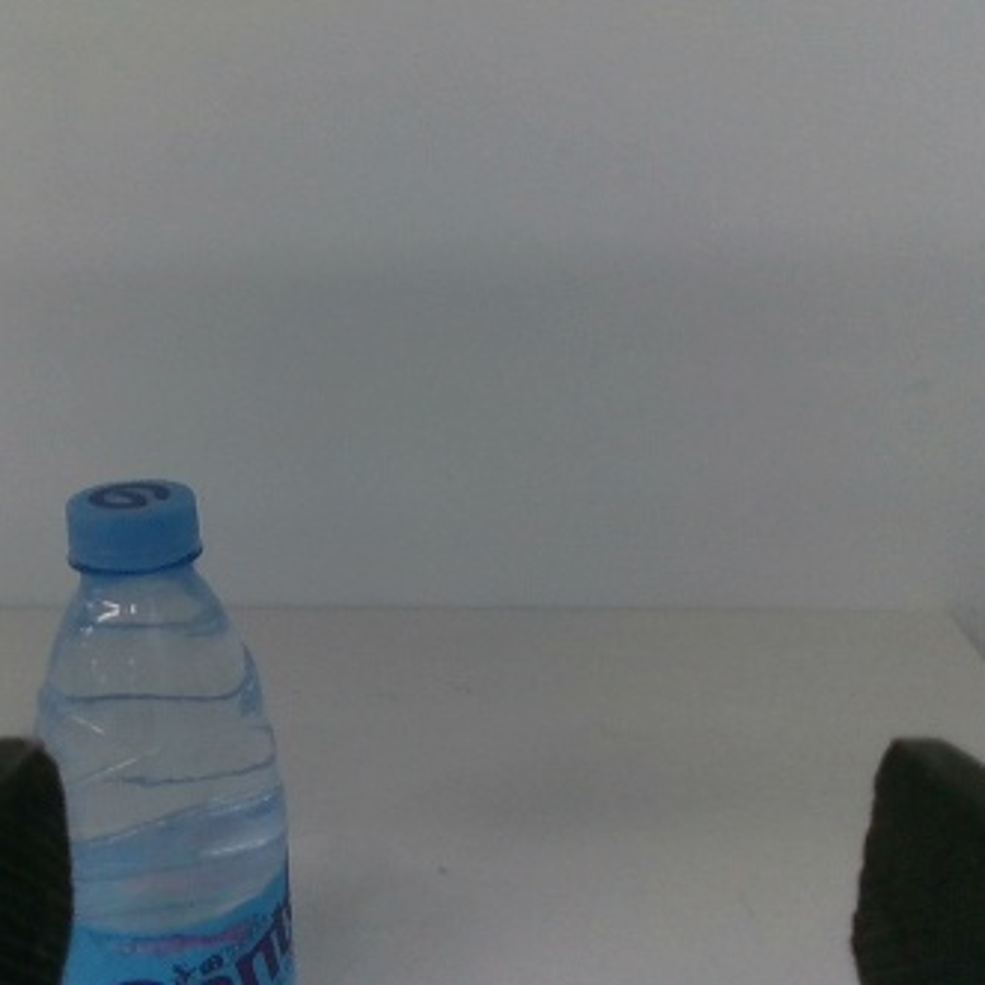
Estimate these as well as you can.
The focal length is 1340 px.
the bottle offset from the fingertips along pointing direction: 180 mm.
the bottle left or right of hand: Left.
